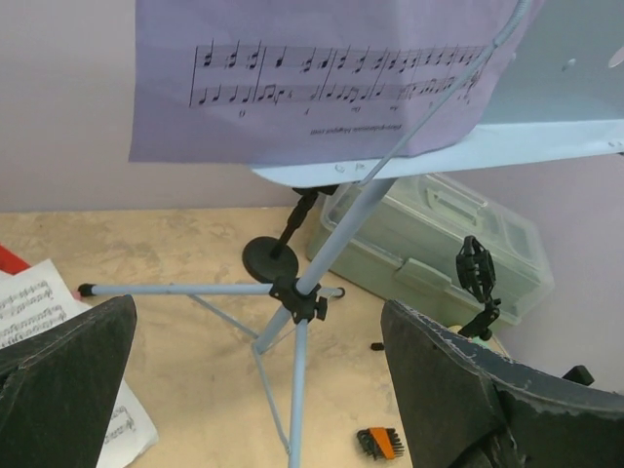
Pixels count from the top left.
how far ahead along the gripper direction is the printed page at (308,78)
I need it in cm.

~7.5 cm

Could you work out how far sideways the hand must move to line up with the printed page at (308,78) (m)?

0.019 m right

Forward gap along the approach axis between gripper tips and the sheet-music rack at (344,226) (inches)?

~7.8 in

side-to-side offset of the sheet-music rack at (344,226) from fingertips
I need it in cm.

7.1 cm right

